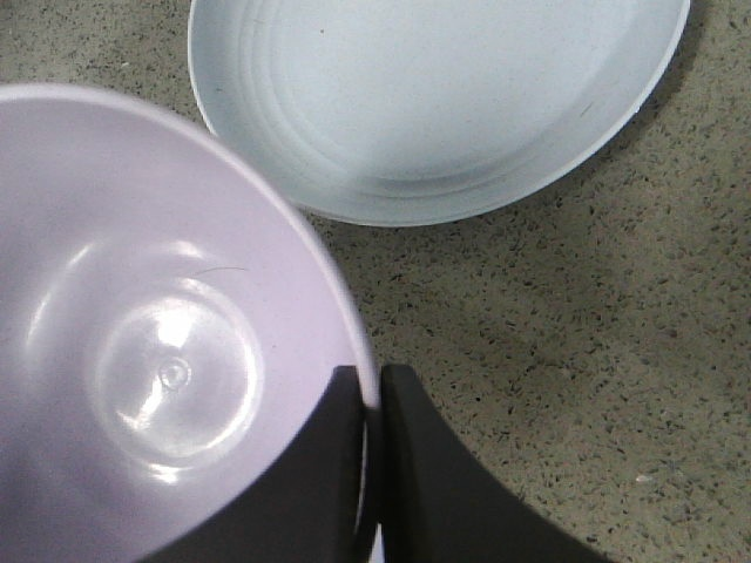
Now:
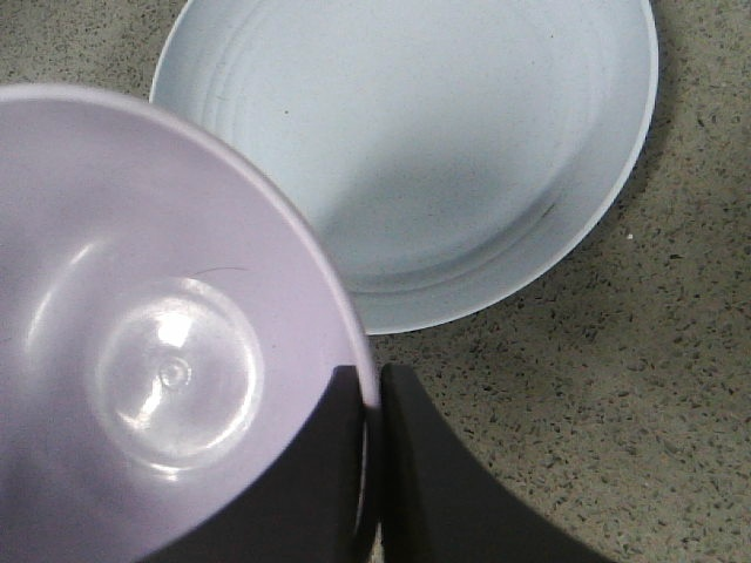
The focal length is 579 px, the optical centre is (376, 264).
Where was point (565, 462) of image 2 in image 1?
[607, 343]
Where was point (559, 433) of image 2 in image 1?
[601, 317]
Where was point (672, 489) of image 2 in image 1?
[715, 362]
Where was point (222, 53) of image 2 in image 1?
out of view
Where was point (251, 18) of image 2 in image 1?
out of view
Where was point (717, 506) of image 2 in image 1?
out of view
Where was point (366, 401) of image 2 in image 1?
on the gripper
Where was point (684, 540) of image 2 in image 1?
[728, 409]
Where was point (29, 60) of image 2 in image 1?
out of view
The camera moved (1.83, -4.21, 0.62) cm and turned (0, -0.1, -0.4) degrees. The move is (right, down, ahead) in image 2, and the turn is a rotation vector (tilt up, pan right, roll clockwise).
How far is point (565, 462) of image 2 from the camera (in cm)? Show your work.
In image 1: (607, 343)
Lens distortion: small
Without the rotation = (607, 343) rotated by (0, 0.1, 0.4) degrees = (608, 345)
Parallax in y = 345 - 462 = -117 px
Pixels from centre = 345 - 264 = 81 px
Depth = (focal length × move down - pixels from centre × move ahead) / parallax = (579 × (-4.21) - 81 × 0.62) / (-117) = (-2437.59 - 50.22) / (-117) = -2487.81 / (-117) = 21.3 cm
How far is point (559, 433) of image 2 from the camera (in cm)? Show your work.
In image 1: (601, 317)
Lens distortion: small
Without the rotation = (601, 317) rotated by (0, 0.1, 0.4) degrees = (602, 319)
Parallax in y = 319 - 433 = -114 px
Pixels from centre = 319 - 264 = 55 px
Depth = (focal length × move down - pixels from centre × move ahead) / parallax = (579 × (-4.21) - 55 × 0.62) / (-114) = (-2437.59 - 34.1) / (-114) = -2471.69 / (-114) = 21.7 cm
